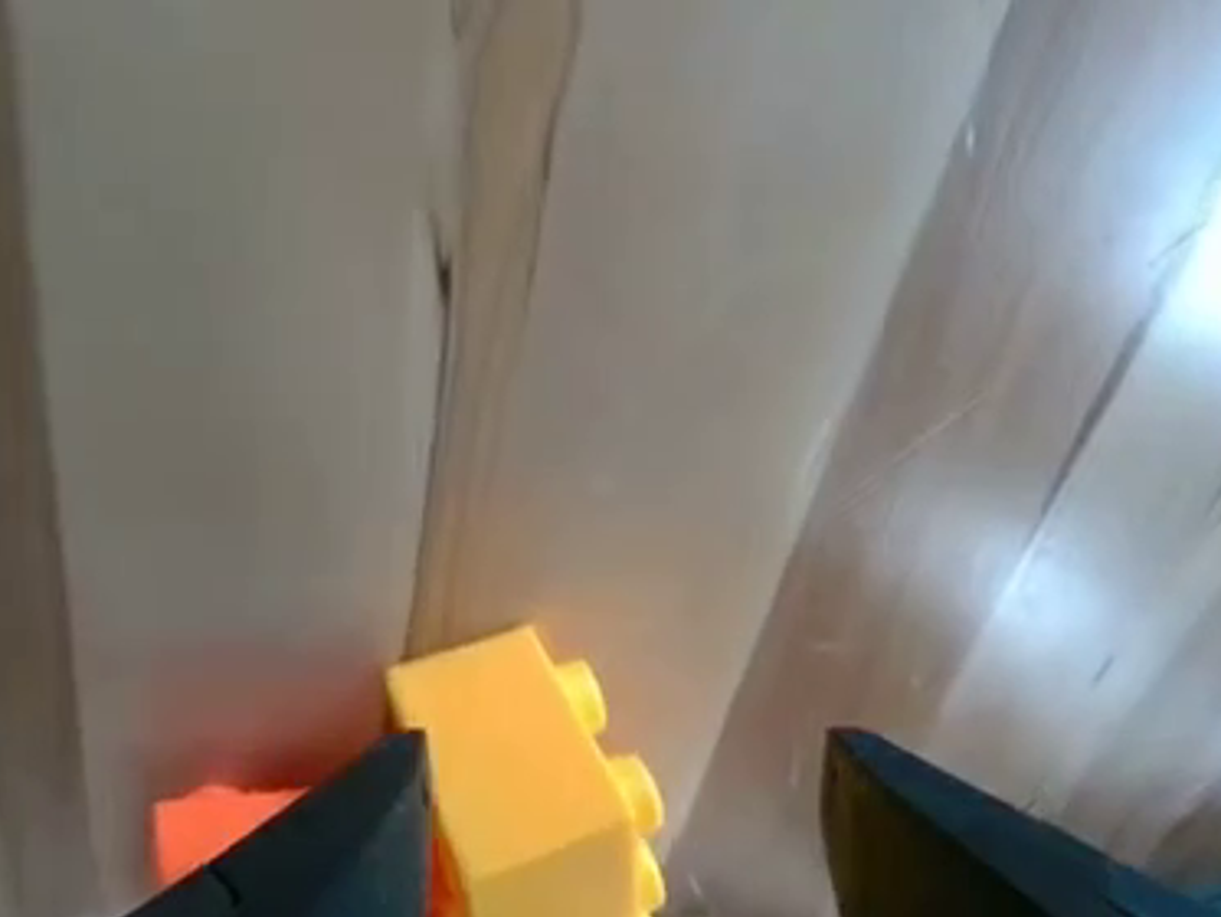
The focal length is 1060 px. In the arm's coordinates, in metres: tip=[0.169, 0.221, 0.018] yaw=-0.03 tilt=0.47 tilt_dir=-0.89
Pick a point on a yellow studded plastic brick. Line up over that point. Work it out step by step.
Yellow studded plastic brick: at (551, 807)
Going straight down, the gripper lands at: (553, 605)
Offset right in the picture ≈ -0.008 m
Offset up in the picture ≈ -0.006 m
Picture right, in the arm's axes = (cos(yaw), sin(yaw)) = (cos(-0.03), sin(-0.03)) = (1.000, -0.030)
Picture up, in the arm's axes = (-sin(yaw), cos(yaw)) = (0.030, 1.000)
Move = offset right × picture right + offset up × picture up = -0.008 × (1.000, -0.030) + (-0.006) × (0.030, 1.000) = (-0.008, -0.006) m
Target = tip + move = (0.169, 0.221) + (-0.008, -0.006) = (0.161, 0.215) m
Distance to move = √((-0.008)² + (-0.006)²) = 0.010 m
Lined up already (within 0.02 m)? 0.010 < 0.02, so yes
